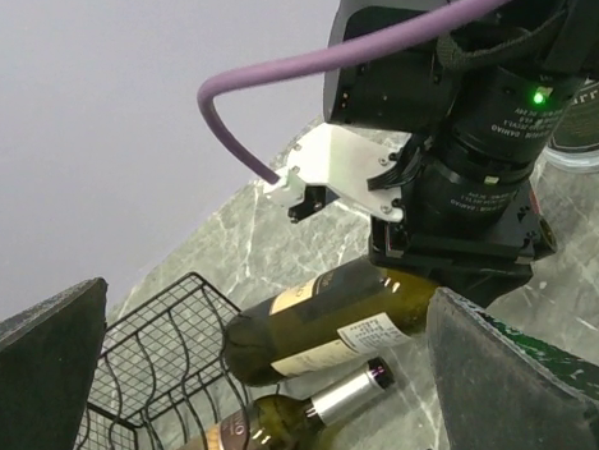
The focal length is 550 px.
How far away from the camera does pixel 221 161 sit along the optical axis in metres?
0.80

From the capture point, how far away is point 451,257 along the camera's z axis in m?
0.34

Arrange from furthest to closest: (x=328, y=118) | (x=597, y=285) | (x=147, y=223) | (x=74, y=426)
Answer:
(x=147, y=223), (x=597, y=285), (x=328, y=118), (x=74, y=426)

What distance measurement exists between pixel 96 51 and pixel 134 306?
0.35m

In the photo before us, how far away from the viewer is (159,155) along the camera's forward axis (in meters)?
0.75

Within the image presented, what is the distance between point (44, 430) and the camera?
110mm

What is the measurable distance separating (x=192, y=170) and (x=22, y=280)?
274 millimetres

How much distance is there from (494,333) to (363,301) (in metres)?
0.30

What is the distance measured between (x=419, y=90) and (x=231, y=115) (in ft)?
1.82

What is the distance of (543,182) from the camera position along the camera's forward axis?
0.56m

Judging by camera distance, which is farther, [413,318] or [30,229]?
[30,229]

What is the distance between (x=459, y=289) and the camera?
0.38 m

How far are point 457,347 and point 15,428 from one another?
0.09m

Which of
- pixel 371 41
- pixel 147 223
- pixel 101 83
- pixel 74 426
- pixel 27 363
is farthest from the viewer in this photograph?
pixel 147 223

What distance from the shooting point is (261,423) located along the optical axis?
1.514 ft

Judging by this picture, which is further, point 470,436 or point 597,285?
point 597,285

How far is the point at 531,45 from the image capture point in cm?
22.8

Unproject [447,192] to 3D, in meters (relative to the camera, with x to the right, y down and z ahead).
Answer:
(0.082, -0.018, 0.309)

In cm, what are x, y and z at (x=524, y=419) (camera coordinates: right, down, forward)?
(3.6, 3.1, 8.9)

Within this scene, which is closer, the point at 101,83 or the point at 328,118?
the point at 328,118

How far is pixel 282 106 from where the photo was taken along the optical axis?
812 millimetres

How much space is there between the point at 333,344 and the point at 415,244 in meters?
0.14

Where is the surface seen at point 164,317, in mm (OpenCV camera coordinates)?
(-180, 123, 730)
